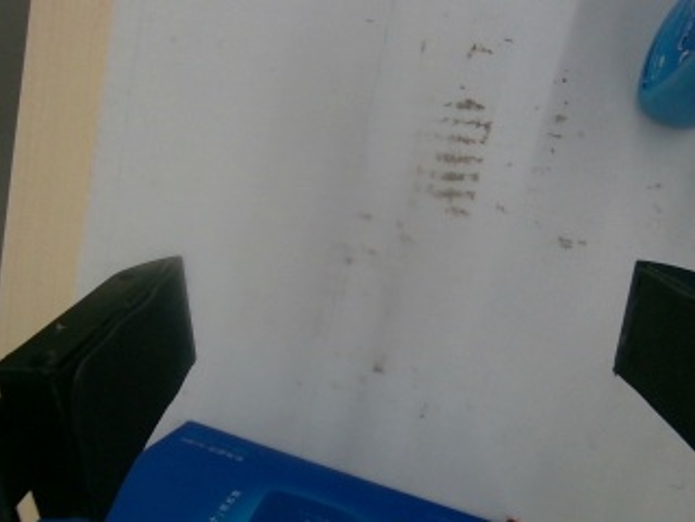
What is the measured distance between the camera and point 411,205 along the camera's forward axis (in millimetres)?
305

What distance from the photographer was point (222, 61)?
0.326 m

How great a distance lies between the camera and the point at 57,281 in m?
0.391

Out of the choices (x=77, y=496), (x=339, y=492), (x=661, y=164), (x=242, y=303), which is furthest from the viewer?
(x=242, y=303)

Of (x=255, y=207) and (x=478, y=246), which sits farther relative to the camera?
(x=255, y=207)

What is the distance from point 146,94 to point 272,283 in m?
0.164

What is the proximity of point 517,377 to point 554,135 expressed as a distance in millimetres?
152

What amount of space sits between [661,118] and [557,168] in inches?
2.36

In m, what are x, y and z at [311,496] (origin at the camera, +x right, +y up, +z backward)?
(-0.023, -0.149, -0.297)

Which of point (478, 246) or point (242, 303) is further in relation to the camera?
point (242, 303)

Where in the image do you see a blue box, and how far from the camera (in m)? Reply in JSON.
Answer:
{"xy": [309, 490], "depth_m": 0.303}

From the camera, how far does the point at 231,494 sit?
0.282m

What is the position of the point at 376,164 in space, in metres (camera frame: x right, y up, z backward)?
(0.019, 0.063, -0.308)

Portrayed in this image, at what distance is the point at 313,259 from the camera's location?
32.3 centimetres

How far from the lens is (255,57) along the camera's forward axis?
32.0 cm

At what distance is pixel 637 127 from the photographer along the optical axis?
0.272m

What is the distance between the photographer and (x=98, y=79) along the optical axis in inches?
14.49

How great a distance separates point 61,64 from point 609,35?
395mm
